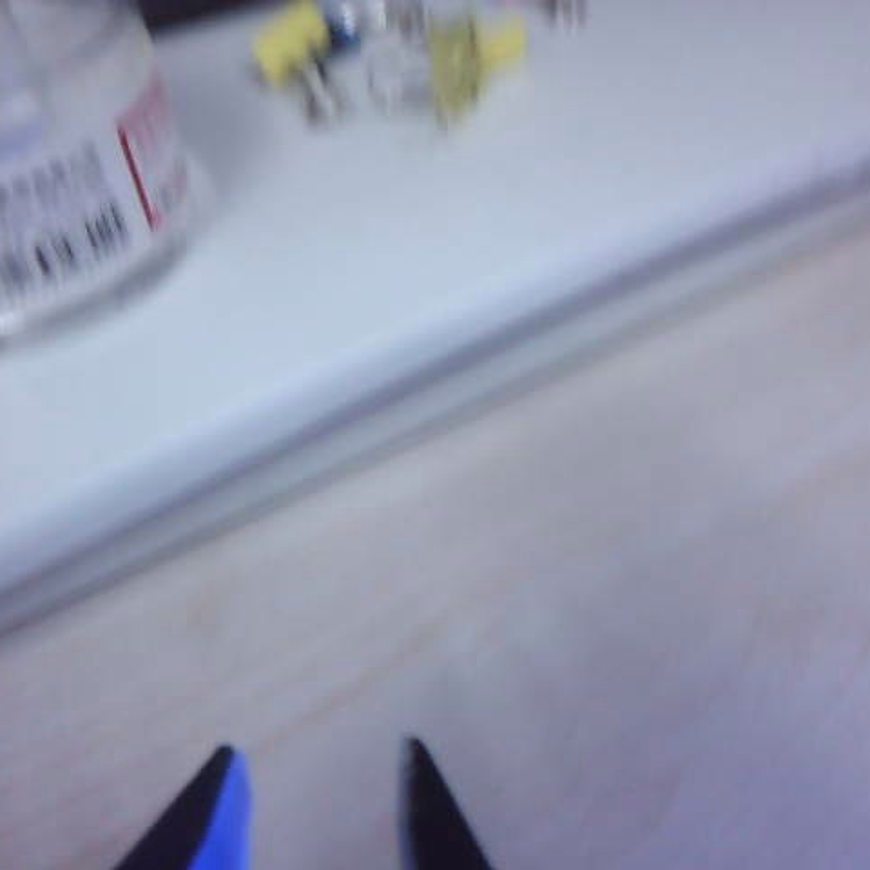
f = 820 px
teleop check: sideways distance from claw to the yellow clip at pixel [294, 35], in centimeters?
Best guess: 3.0 cm left.
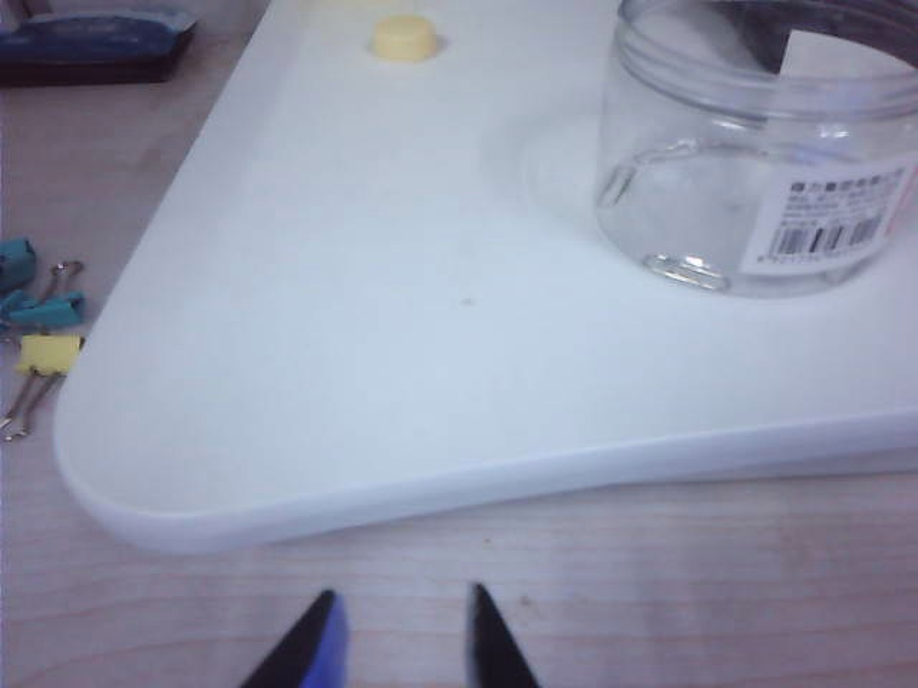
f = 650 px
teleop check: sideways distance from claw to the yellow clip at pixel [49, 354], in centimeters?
Best guess: 17.0 cm left.
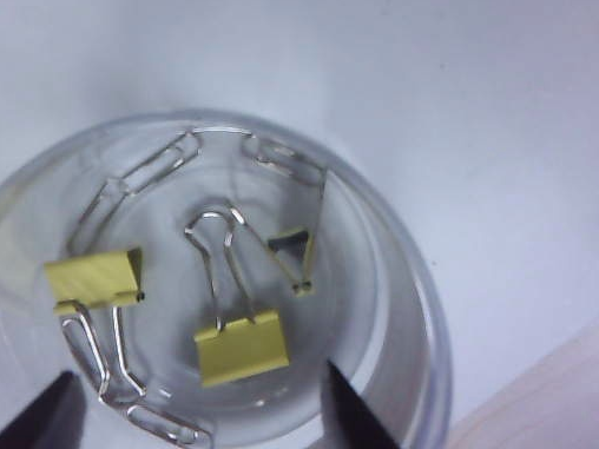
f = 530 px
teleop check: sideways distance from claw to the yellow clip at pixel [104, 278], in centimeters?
Best guess: 3.3 cm left.
